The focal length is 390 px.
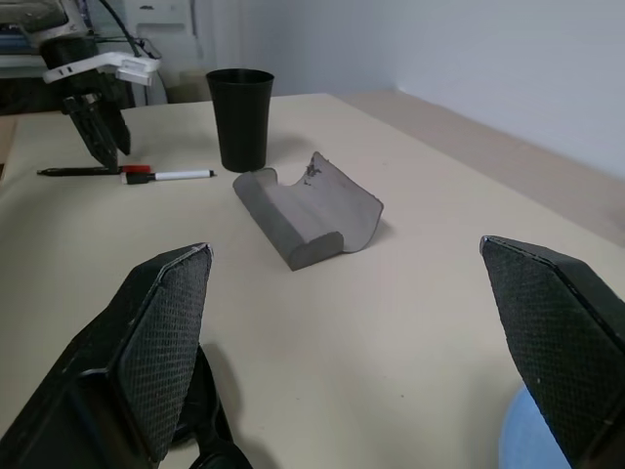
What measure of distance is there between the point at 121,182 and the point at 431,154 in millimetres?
437

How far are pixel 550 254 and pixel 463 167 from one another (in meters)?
0.52

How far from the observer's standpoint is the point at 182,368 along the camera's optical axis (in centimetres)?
7.9

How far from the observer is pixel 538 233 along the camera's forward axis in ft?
1.38

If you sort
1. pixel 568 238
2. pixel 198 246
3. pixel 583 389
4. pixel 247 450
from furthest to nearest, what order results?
pixel 568 238, pixel 247 450, pixel 198 246, pixel 583 389

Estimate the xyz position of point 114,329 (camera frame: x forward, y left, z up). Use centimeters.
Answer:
(6.1, 3.1, -1.5)

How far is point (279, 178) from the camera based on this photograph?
493mm

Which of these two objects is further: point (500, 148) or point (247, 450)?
point (500, 148)

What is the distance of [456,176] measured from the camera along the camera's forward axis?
0.53m

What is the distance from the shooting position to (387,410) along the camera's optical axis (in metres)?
0.24

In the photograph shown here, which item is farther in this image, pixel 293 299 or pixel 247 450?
pixel 293 299

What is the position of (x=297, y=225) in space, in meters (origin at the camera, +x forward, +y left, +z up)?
(0.388, 0.011, 0.009)

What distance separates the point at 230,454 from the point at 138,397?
16.5cm

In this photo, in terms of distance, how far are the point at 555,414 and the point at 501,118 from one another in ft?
2.39

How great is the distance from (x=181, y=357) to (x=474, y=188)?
0.50 metres

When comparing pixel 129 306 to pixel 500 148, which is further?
pixel 500 148

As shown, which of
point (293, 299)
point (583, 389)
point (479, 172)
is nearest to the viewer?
point (583, 389)

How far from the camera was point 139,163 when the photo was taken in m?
0.50

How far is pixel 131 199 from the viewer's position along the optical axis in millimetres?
425

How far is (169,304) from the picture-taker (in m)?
0.07

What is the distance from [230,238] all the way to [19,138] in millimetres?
404

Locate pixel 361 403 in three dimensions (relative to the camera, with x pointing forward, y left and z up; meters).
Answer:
(0.241, -0.033, -0.106)

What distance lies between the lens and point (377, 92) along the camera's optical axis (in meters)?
0.87
